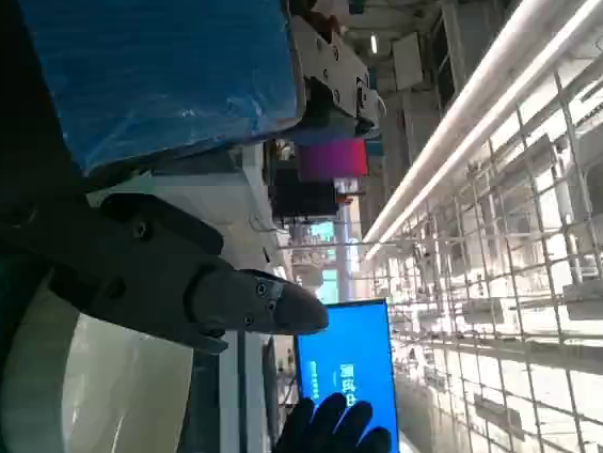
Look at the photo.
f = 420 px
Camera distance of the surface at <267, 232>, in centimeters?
252.9

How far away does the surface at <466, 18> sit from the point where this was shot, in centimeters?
420.4

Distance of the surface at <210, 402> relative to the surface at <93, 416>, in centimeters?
117.2

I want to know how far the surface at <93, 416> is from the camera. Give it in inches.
13.8

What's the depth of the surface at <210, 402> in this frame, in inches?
56.3

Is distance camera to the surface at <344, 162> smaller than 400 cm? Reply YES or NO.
YES

